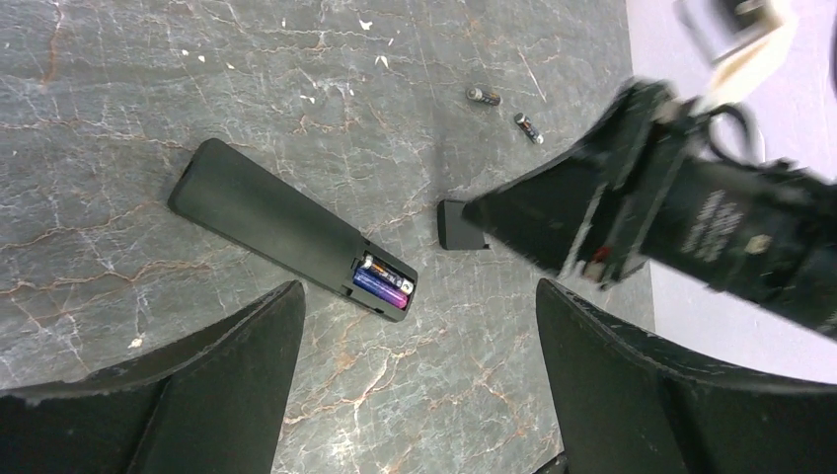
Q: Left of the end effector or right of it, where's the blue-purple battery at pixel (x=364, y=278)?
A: left
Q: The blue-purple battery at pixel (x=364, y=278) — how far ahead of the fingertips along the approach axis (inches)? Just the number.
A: 2.3
